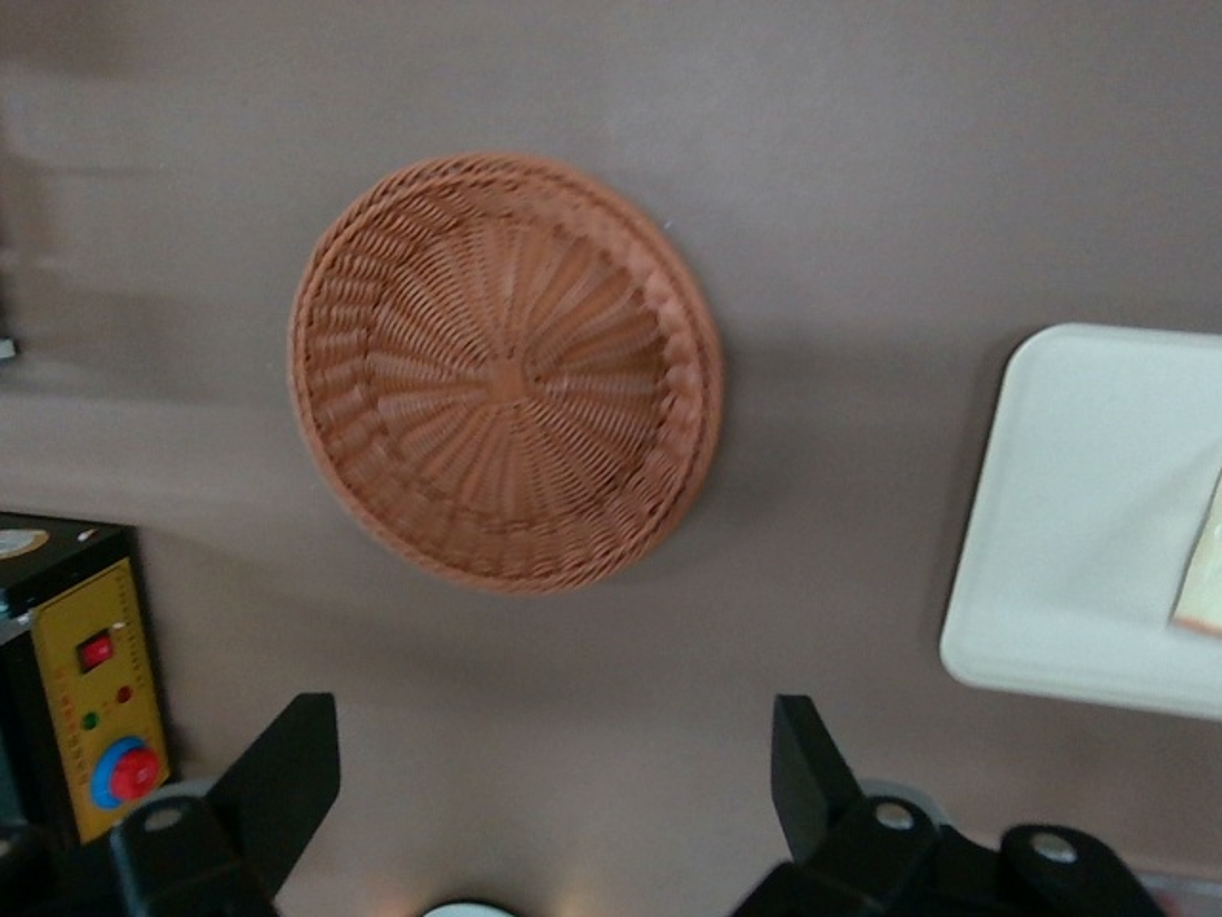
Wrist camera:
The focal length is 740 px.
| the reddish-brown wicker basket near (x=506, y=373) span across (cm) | 29.4 |
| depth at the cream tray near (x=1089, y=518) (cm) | 50.2 |
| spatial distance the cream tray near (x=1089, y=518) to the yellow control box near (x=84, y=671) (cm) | 75.6 |
